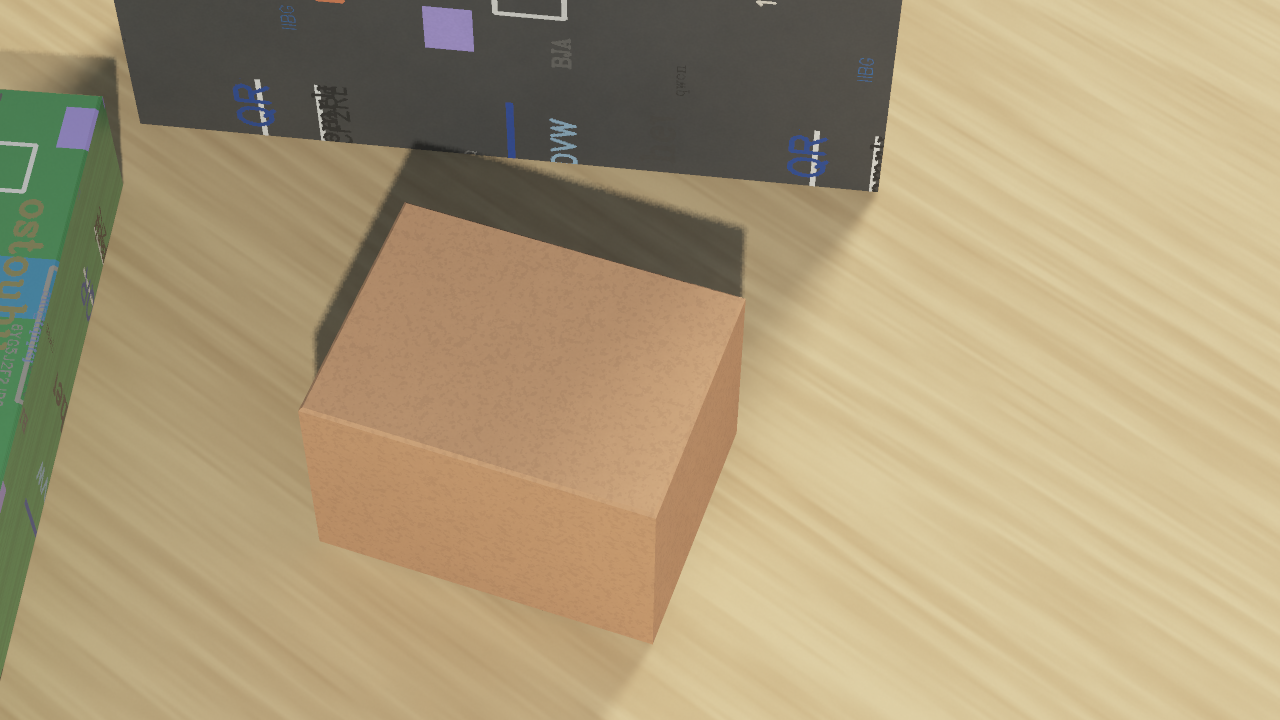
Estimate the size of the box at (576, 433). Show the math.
Actual size ≈ 10.3 cm
Edges: (326, 356), (718, 477)
Size in the image = √((718 - 326)² + (477 - 356)²) = 410 px
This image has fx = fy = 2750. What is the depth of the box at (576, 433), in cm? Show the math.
Distance = focal length · actual size / size in the image = 2750 · 10.3 / 410 = 69.1 cm
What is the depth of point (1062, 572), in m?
0.68
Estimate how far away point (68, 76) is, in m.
0.76
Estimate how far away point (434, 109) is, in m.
0.73
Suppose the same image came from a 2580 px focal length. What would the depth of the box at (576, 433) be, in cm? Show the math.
Distance = focal length · actual size / size in the image = 2580 · 10.3 / 410 = 64.8 cm
